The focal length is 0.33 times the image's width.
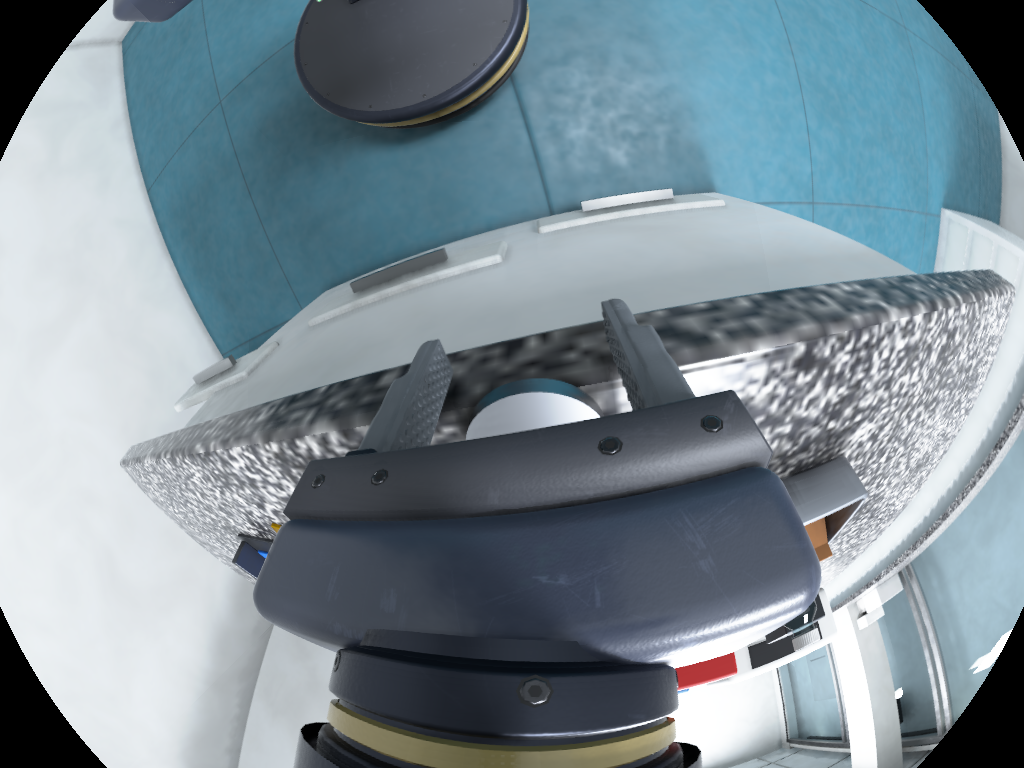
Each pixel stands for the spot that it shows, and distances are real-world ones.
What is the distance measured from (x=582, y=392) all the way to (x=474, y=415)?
0.166ft

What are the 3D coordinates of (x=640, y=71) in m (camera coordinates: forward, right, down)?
(0.614, 0.367, -0.893)

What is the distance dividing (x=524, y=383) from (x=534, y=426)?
0.069 feet

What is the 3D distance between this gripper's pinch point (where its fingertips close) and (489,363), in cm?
3.3

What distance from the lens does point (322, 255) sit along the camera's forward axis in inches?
39.46

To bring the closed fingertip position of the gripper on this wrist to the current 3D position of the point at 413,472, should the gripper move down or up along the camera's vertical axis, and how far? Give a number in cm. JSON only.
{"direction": "down", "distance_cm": 4.1}

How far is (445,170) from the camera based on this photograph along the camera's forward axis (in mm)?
843

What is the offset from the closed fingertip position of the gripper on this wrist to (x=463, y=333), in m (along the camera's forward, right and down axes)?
(0.218, -0.059, -0.035)

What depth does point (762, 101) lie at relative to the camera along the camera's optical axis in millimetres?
580

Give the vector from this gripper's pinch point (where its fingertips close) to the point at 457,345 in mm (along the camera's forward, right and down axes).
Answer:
(197, -63, -19)

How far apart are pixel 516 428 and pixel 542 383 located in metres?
0.025

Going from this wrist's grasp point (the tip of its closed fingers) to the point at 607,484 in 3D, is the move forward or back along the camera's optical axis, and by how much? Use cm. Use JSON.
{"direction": "back", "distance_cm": 10.1}

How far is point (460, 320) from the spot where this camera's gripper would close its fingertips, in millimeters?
268

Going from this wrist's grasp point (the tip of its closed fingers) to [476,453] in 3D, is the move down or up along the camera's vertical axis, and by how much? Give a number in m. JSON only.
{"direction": "down", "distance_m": 0.036}

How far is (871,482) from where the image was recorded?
0.208 meters

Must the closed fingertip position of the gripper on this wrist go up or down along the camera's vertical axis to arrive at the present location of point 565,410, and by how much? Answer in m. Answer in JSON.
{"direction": "down", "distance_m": 0.033}

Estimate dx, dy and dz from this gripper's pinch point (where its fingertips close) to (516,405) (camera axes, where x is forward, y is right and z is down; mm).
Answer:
(-9, -3, 31)

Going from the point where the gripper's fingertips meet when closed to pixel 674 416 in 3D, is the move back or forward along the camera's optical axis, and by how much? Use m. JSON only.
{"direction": "back", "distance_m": 0.093}

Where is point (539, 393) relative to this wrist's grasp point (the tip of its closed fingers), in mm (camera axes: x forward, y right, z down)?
(-13, 7, 25)

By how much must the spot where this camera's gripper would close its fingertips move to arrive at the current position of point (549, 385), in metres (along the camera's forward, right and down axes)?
(-0.009, 0.011, 0.022)
